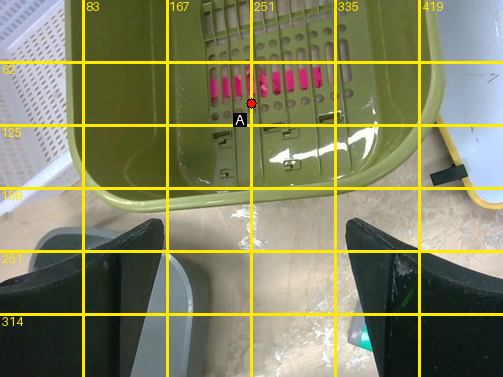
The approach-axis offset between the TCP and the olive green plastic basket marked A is 9.1 in.
